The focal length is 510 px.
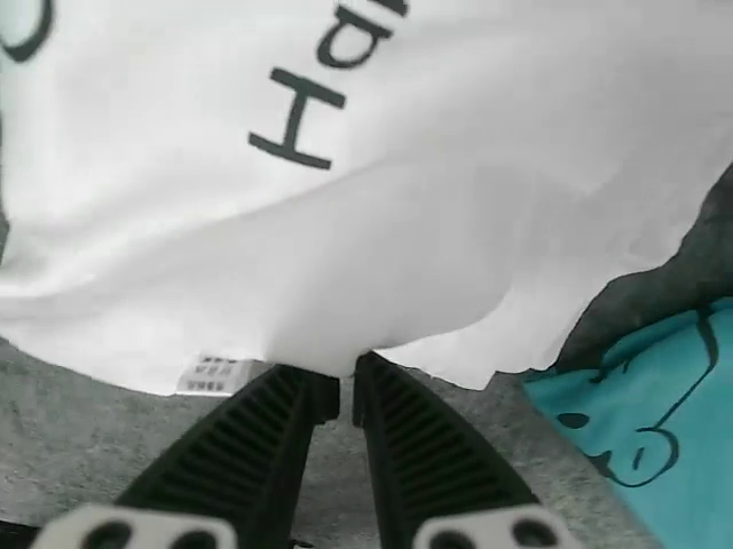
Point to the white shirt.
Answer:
(378, 229)

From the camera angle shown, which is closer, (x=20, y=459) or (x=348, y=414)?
(x=348, y=414)

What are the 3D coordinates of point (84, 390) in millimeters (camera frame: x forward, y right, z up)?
(217, -123, -48)

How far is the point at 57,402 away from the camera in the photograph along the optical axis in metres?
0.222

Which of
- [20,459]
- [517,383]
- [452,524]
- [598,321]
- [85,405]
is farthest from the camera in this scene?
[20,459]

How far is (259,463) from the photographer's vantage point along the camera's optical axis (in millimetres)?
90

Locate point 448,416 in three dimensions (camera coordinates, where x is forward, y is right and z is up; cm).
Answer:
(10.3, 1.4, -2.8)

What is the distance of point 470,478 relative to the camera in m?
0.087

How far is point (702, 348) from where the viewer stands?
15.7cm

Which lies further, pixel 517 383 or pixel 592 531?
pixel 592 531

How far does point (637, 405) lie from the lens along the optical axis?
0.177 meters

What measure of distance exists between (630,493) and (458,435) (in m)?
0.141

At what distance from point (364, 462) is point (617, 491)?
103mm

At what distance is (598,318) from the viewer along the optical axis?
0.577ft

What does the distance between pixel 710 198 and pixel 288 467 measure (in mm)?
138

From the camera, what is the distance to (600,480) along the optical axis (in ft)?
0.739

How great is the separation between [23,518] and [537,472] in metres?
0.272

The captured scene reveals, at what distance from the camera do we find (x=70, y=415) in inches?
8.92
